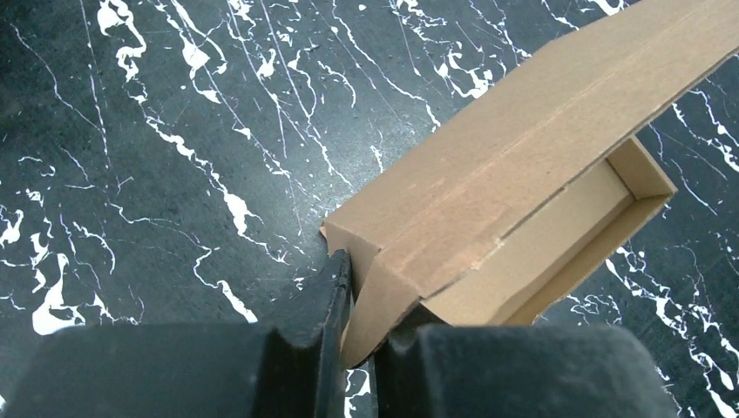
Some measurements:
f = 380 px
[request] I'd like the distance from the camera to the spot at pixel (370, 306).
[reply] 9cm.
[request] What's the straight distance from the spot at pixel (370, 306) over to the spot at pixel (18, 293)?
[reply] 25cm.
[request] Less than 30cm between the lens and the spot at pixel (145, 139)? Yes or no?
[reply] Yes.
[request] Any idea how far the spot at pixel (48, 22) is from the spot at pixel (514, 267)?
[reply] 35cm.
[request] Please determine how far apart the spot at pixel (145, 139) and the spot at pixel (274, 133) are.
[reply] 8cm.
